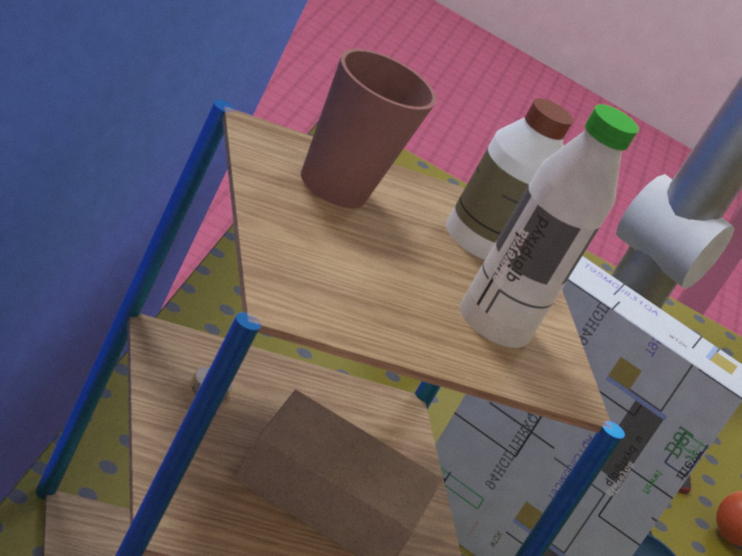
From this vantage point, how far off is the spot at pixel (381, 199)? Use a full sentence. Measured from the camera, the spot at pixel (381, 199) is 1198 millimetres away.
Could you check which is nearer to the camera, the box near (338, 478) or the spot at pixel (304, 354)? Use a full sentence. In the comparison between the box near (338, 478) and the spot at pixel (304, 354), the closer to the camera is the box near (338, 478).
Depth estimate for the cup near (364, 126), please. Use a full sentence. From the viewpoint of this photo, the cup near (364, 126) is 1124 millimetres away.
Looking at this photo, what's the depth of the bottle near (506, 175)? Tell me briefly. The depth of the bottle near (506, 175) is 1163 millimetres.
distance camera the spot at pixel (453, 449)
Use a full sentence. From the viewpoint of this photo, the spot at pixel (453, 449) is 1549 millimetres away.
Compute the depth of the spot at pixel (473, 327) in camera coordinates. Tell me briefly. The spot at pixel (473, 327) sits 1109 millimetres from the camera.
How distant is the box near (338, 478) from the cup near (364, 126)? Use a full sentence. The straight-line distance between the cup near (364, 126) and the box near (338, 478) is 239 millimetres.
